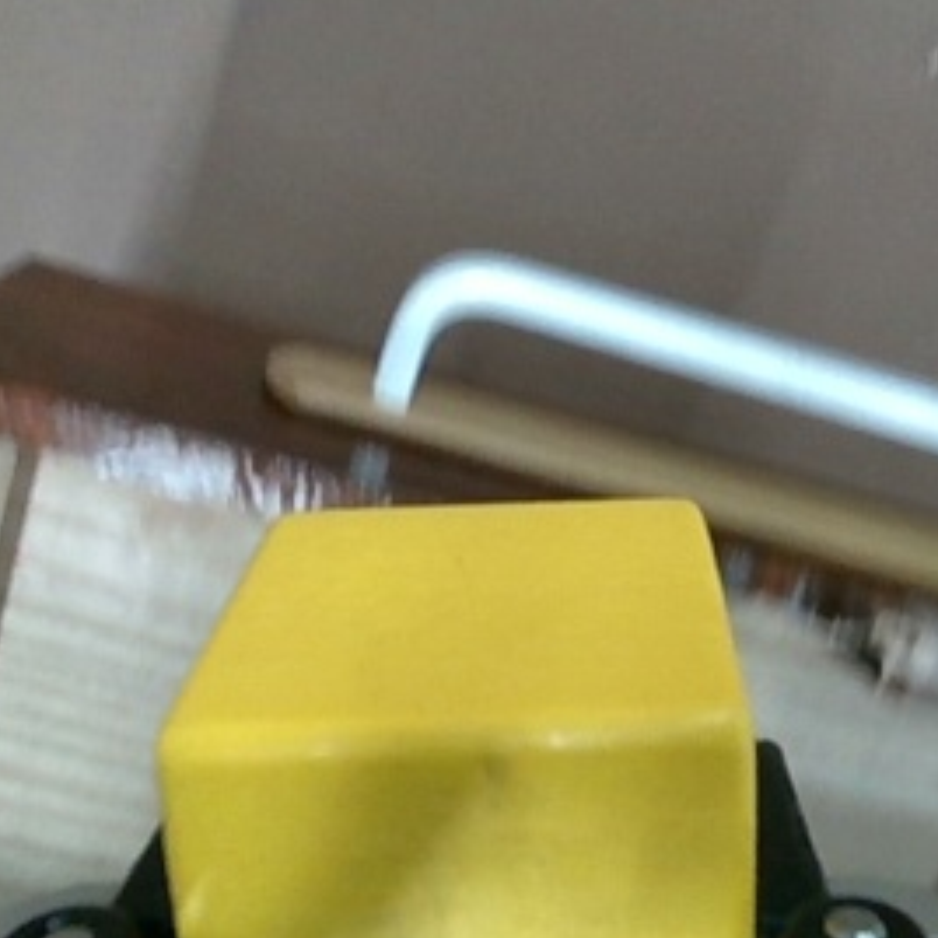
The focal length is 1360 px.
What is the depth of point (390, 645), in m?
0.125
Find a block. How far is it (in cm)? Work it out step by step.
Location: (453, 813)
Edge pixels: (162, 822), (754, 822)
Apparent span = 754 − 162 = 592 px
Physical span ≈ 5.0 cm
Depth = focal length × physical span / apparent span = 1360 × 5.0 / 592 = 11.5 cm
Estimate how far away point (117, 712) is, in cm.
30.5
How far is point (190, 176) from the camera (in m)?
0.393
